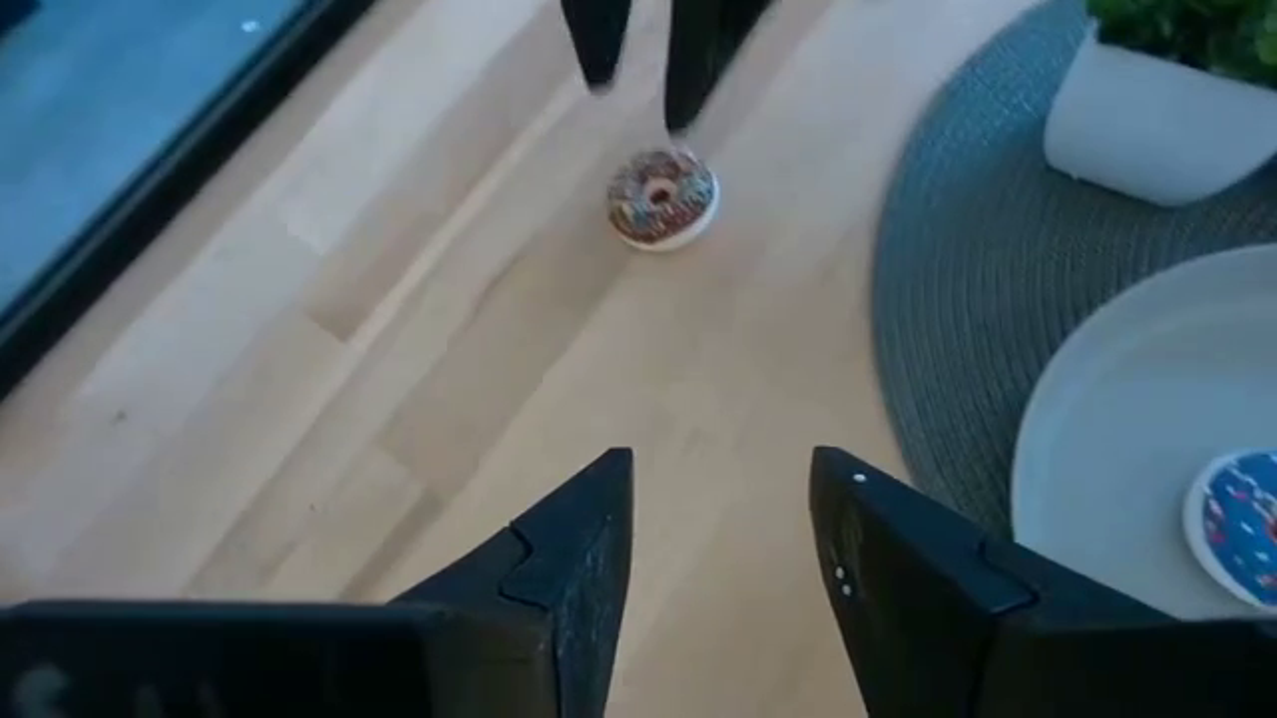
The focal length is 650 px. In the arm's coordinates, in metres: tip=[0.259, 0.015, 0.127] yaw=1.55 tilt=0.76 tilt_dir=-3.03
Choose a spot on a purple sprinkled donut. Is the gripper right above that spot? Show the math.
Purple sprinkled donut: pixel (663, 190)
Going straight down, the gripper lands at: (719, 564)
Error right in the image: about -0.017 m
Error up in the image: about 0.157 m
Image right, in the arm's axes = (cos(yaw), sin(yaw)) = (cos(1.55), sin(1.55)) = (0.021, 1.000)
Image up, in the arm's axes = (-sin(yaw), cos(yaw)) = (-1.000, 0.021)
Move = error right * image right + error up * image up = -0.017 * (0.021, 1.000) + 0.157 * (-1.000, 0.021) = (-0.157, -0.014) m
Target = tip + move = (0.259, 0.015) + (-0.157, -0.014) = (0.102, 0.001) m
Distance to move = sqrt((-0.157)^2 + (-0.014)^2) = 0.158 m
Lined up (within 0.02 m)? 0.158 >= 0.02, so no
